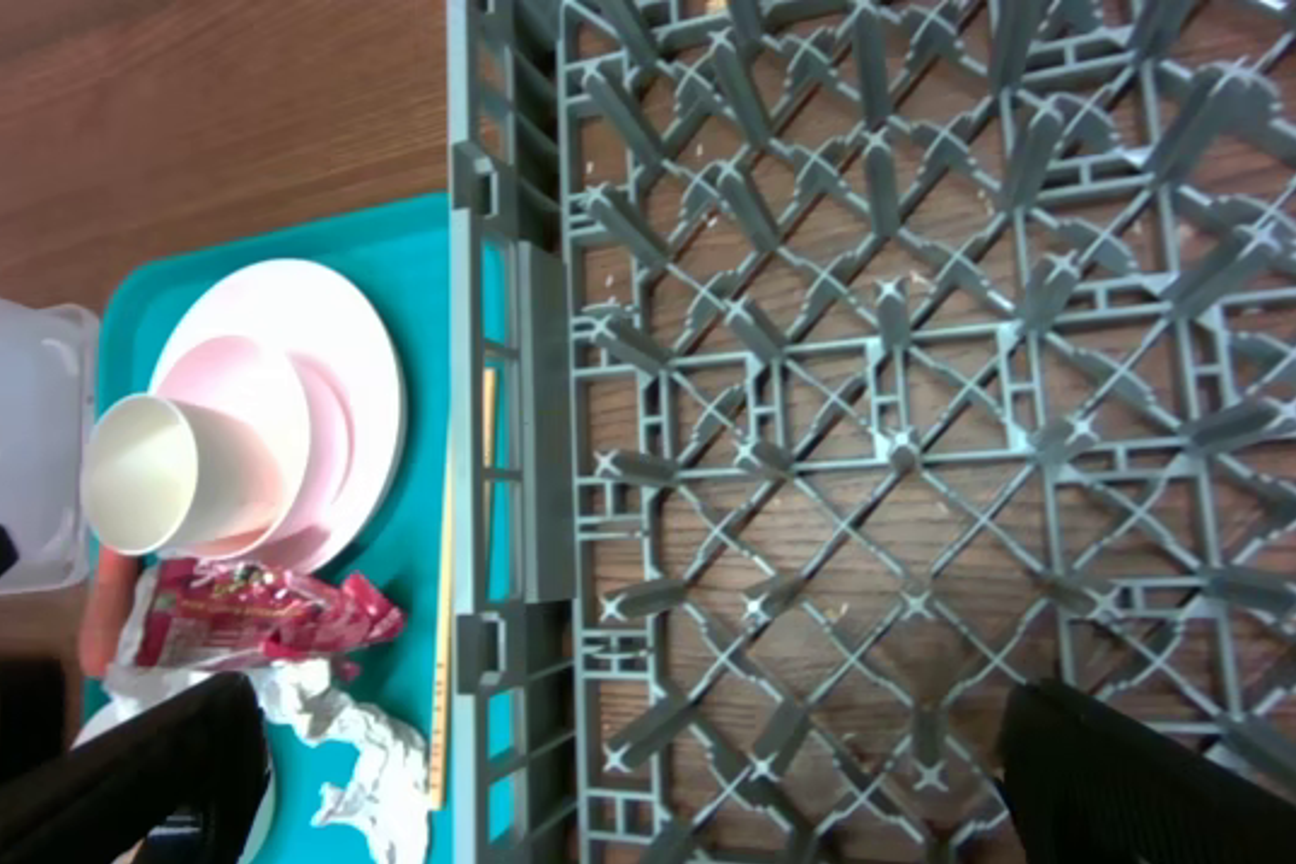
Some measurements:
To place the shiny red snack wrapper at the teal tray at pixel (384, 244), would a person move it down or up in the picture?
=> up
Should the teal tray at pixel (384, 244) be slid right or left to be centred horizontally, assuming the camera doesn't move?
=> right
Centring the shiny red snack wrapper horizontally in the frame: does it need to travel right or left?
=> right
